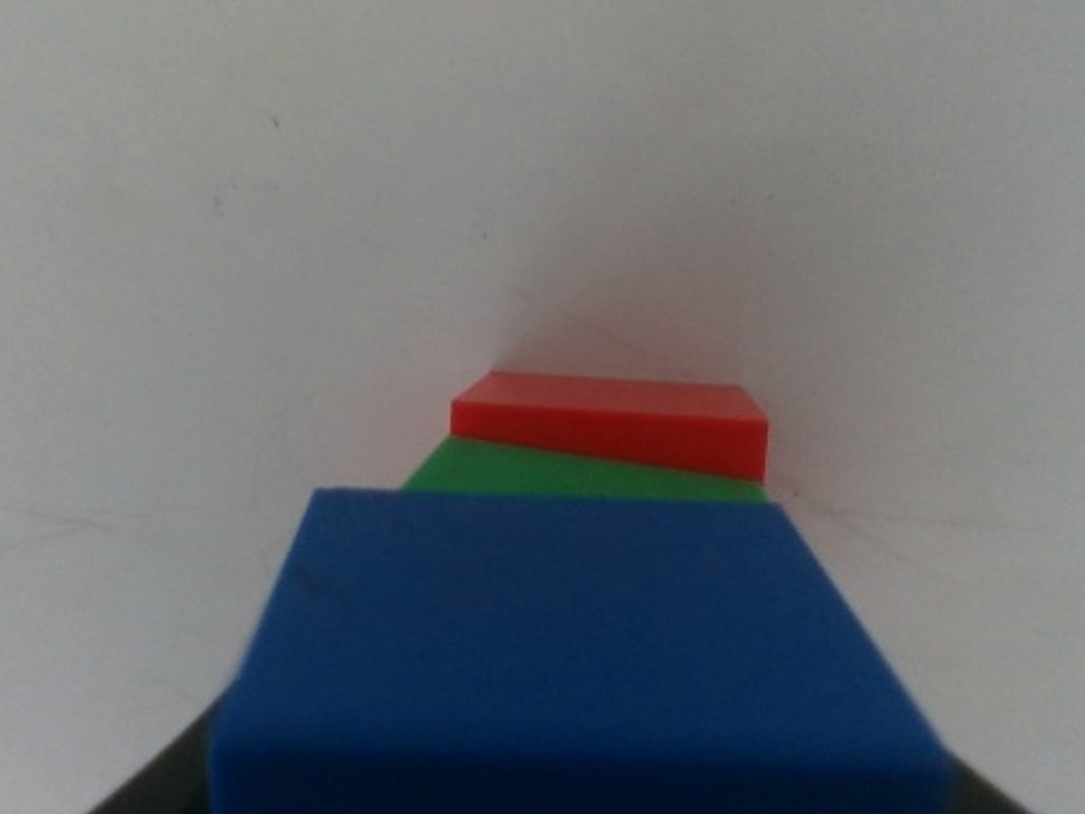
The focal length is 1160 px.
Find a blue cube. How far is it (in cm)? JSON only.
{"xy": [571, 720], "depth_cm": 10.0}
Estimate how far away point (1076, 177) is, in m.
0.219
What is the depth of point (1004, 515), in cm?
23.3
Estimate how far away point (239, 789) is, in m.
0.093
